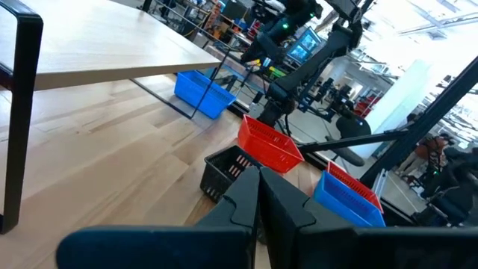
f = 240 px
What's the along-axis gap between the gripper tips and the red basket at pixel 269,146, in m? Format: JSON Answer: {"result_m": 0.410}
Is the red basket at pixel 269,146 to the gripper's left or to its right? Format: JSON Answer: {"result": "right"}
